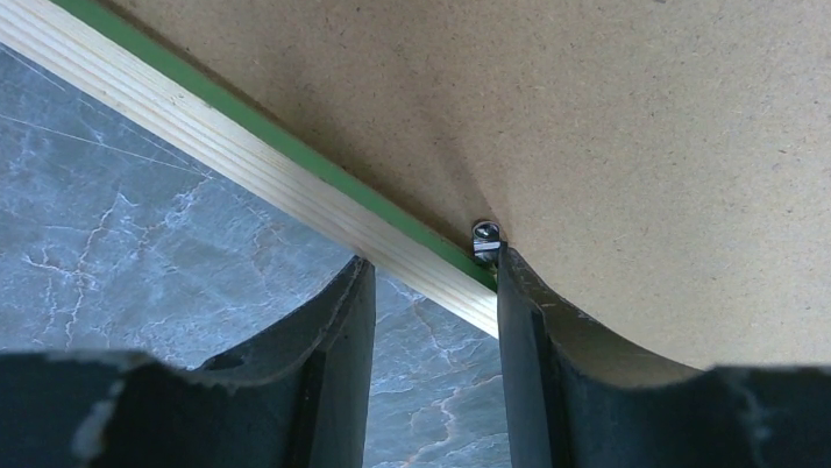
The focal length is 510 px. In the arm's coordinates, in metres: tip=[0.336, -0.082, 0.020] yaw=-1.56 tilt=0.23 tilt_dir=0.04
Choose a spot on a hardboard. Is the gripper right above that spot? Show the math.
Hardboard: pixel (633, 84)
Where the gripper would land: (437, 258)
Gap right in the image ≈ 0.045 m
Gap up in the image ≈ 0.058 m
Image right, in the arm's axes = (cos(yaw), sin(yaw)) = (cos(-1.56), sin(-1.56)) = (0.011, -1.000)
Image up, in the arm's axes = (-sin(yaw), cos(yaw)) = (1.000, 0.011)
Move = gap right × image right + gap up × image up = 0.045 × (0.011, -1.000) + 0.058 × (1.000, 0.011) = (0.058, -0.044) m
Goal = tip + move = (0.336, -0.082) + (0.058, -0.044) = (0.394, -0.126) m
Distance to move = √(0.058² + (-0.044)²) = 0.073 m
Lined up (within 0.02 m)? 0.073 ≥ 0.02, so no
